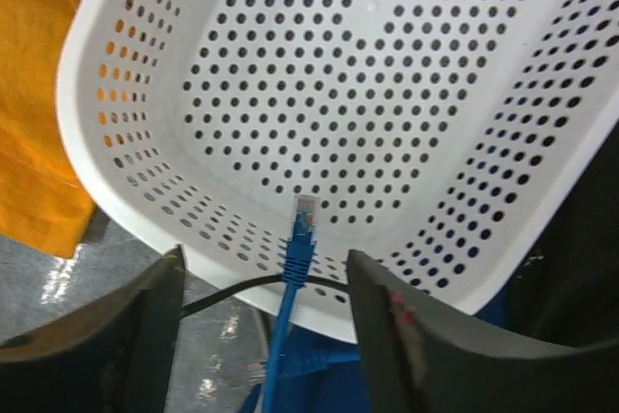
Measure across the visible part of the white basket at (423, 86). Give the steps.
Physical size ≈ 25.7 cm
Opposite edges: (60, 127), (611, 127)
Apparent size = 611 - 60 = 551 px
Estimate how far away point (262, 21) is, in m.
0.272
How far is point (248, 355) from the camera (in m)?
0.306
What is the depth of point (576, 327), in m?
0.202
